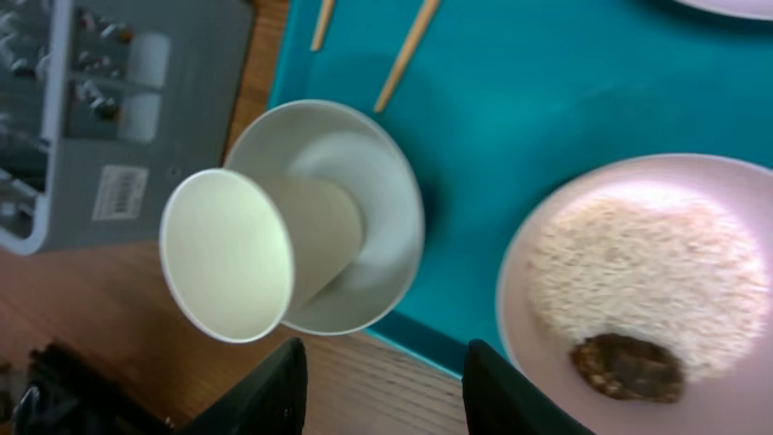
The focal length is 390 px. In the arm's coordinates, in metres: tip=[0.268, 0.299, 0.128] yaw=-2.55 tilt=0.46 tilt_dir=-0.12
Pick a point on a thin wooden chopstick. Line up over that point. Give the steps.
Thin wooden chopstick: pixel (401, 65)
Going straight down, the gripper lands at: (468, 248)
Offset right in the picture ~ -0.038 m
Offset up in the picture ~ 0.101 m
Picture right, in the arm's axes = (cos(yaw), sin(yaw)) = (cos(-2.55), sin(-2.55)) = (-0.830, -0.558)
Picture up, in the arm's axes = (-sin(yaw), cos(yaw)) = (0.558, -0.830)
Move = offset right * picture right + offset up * picture up = -0.038 * (-0.830, -0.558) + 0.101 * (0.558, -0.830) = (0.088, -0.063) m
Goal = tip + move = (0.268, 0.299) + (0.088, -0.063) = (0.356, 0.236) m
Length of the move = sqrt(0.088**2 + (-0.063)**2) = 0.108 m
Lined up before moving (within 0.02 m)? 0.108 >= 0.02, so no
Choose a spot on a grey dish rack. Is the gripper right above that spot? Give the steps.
Grey dish rack: pixel (122, 67)
Going straight down, the gripper lands at: (468, 248)
Offset right in the picture ~ -0.156 m
Offset up in the picture ~ 0.093 m
Picture right, in the arm's axes = (cos(yaw), sin(yaw)) = (cos(-2.55), sin(-2.55)) = (-0.830, -0.558)
Picture up, in the arm's axes = (-sin(yaw), cos(yaw)) = (0.558, -0.830)
Move = offset right * picture right + offset up * picture up = -0.156 * (-0.830, -0.558) + 0.093 * (0.558, -0.830) = (0.181, 0.010) m
Goal = tip + move = (0.268, 0.299) + (0.181, 0.010) = (0.449, 0.309) m
Length of the move = sqrt(0.181**2 + 0.010**2) = 0.181 m
Lined up (within 0.02 m)? 0.181 >= 0.02, so no
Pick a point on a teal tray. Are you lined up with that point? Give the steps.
Teal tray: pixel (557, 86)
Going straight down, the gripper lands at: (468, 248)
Offset right in the picture ~ 0.041 m
Offset up in the picture ~ 0.086 m
Picture right, in the arm's axes = (cos(yaw), sin(yaw)) = (cos(-2.55), sin(-2.55)) = (-0.830, -0.558)
Picture up, in the arm's axes = (-sin(yaw), cos(yaw)) = (0.558, -0.830)
Move = offset right * picture right + offset up * picture up = 0.041 * (-0.830, -0.558) + 0.086 * (0.558, -0.830) = (0.014, -0.094) m
Goal = tip + move = (0.268, 0.299) + (0.014, -0.094) = (0.282, 0.205) m
Length of the move = sqrt(0.014**2 + (-0.094)**2) = 0.095 m
Lined up (within 0.02 m)? 0.095 >= 0.02, so no
